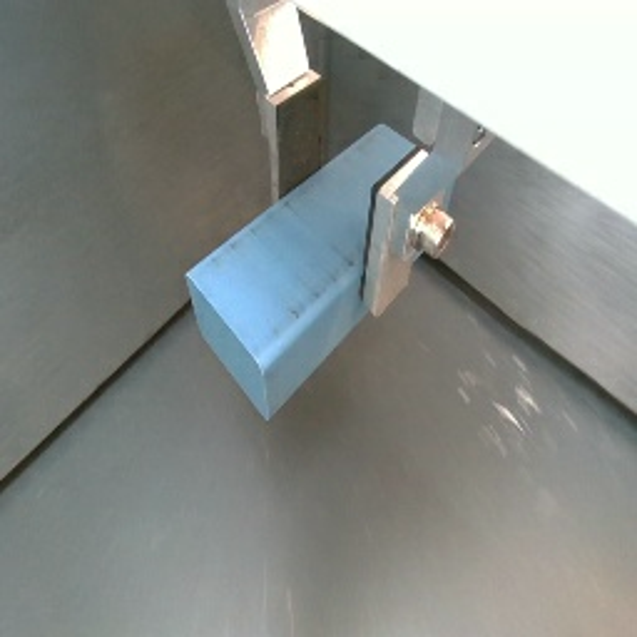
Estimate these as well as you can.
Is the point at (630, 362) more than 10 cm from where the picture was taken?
Yep.
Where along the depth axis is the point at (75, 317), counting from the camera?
20.4 cm.
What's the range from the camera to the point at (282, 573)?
18.1 cm.
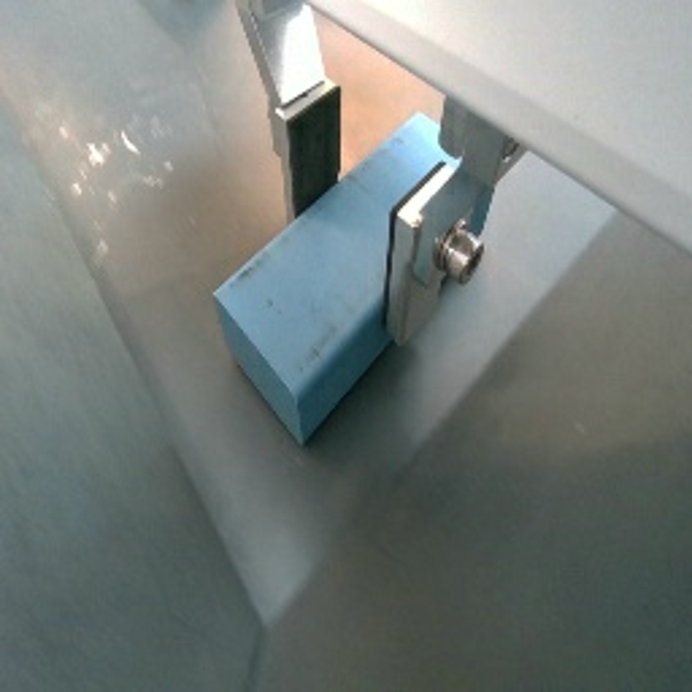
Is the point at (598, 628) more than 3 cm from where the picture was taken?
Yep.
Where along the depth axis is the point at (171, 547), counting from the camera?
10.6 cm.
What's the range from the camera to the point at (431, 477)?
11.4 cm.
